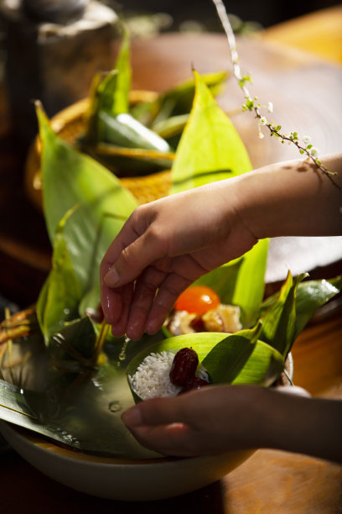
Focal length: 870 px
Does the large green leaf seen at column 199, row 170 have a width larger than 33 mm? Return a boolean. True
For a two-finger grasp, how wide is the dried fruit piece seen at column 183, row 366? 20 mm
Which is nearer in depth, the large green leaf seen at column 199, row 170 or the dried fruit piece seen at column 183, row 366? The dried fruit piece
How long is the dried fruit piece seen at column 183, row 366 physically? 32 mm
